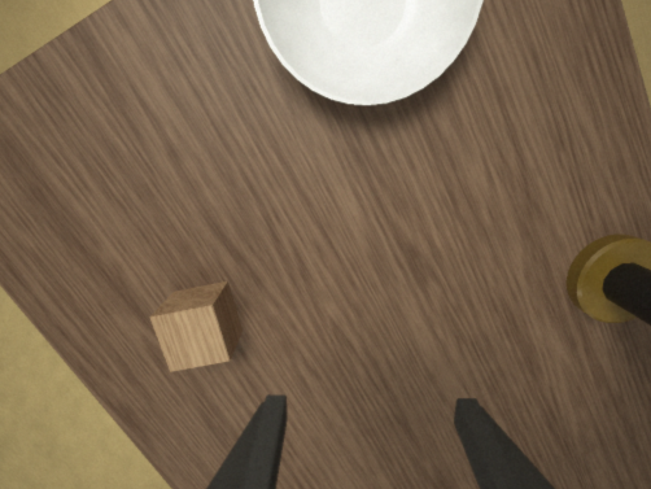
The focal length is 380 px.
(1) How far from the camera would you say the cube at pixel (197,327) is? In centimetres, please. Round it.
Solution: It's roughly 34 centimetres from the lens.
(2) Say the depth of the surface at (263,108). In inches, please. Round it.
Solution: That's 13 inches.
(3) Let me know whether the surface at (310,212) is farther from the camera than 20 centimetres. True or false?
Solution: true
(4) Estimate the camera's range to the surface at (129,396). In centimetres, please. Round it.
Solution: Estimated at 43 centimetres.
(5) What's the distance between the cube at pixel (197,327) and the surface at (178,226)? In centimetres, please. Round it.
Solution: About 10 centimetres.
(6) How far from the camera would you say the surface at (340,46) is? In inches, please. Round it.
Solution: Depth: 13 inches.
